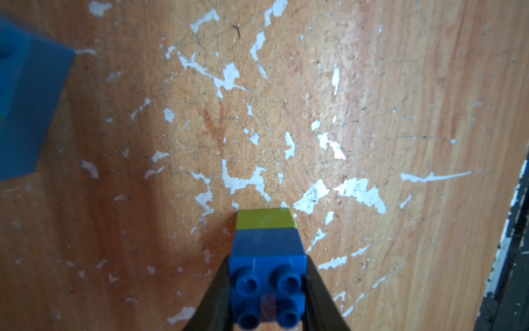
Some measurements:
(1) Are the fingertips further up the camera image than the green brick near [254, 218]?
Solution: No.
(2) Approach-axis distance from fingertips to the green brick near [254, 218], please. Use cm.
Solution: The green brick near [254, 218]: 1.1 centimetres.
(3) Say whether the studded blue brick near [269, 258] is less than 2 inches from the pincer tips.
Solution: Yes.
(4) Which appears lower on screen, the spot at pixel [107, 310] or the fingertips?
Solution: The spot at pixel [107, 310] is lower in the picture.
